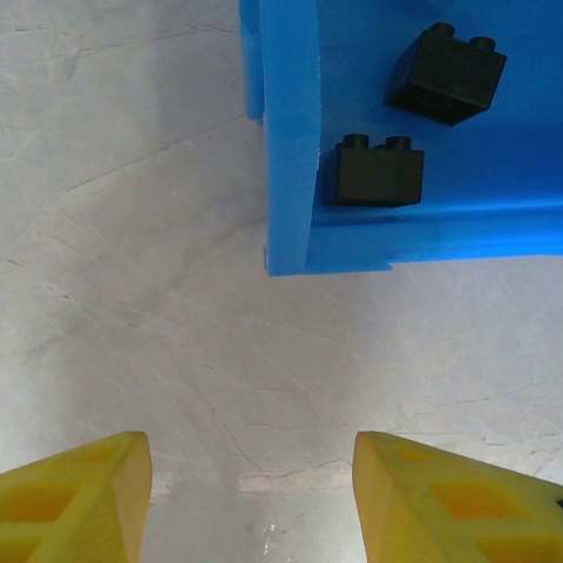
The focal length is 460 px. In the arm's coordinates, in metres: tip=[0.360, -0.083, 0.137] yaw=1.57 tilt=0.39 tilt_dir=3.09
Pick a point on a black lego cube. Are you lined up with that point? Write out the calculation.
Black lego cube: pixel (446, 76)
Going straight down, the gripper lands at: (244, 343)
Gap right in the picture ≈ 0.072 m
Gap up in the picture ≈ 0.104 m
Picture right, in the arm's axes = (cos(yaw), sin(yaw)) = (cos(1.57), sin(1.57)) = (0.001, 1.000)
Picture up, in the arm's axes = (-sin(yaw), cos(yaw)) = (-1.000, 0.001)
Move = gap right × picture right + gap up × picture up = 0.072 × (0.001, 1.000) + 0.104 × (-1.000, 0.001) = (-0.104, 0.072) m
New position = tip + move = (0.360, -0.083) + (-0.104, 0.072) = (0.256, -0.011) m
Distance to move = √((-0.104)² + 0.072²) = 0.126 m
Lined up (within 0.02 m)? 0.126 ≥ 0.02, so no
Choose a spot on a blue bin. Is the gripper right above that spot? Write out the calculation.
Blue bin: pixel (527, 178)
Going straight down, the gripper lands at: (244, 343)
Gap right in the picture ≈ 0.123 m
Gap up in the picture ≈ 0.073 m
Picture right, in the arm's axes = (cos(yaw), sin(yaw)) = (cos(1.57), sin(1.57)) = (0.001, 1.000)
Picture up, in the arm's axes = (-sin(yaw), cos(yaw)) = (-1.000, 0.001)
Move = gap right × picture right + gap up × picture up = 0.123 × (0.001, 1.000) + 0.073 × (-1.000, 0.001) = (-0.073, 0.123) m
New position = tip + move = (0.360, -0.083) + (-0.073, 0.123) = (0.287, 0.040) m
Distance to move = √((-0.073)² + 0.123²) = 0.143 m
Lined up (within 0.02 m)? 0.143 ≥ 0.02, so no
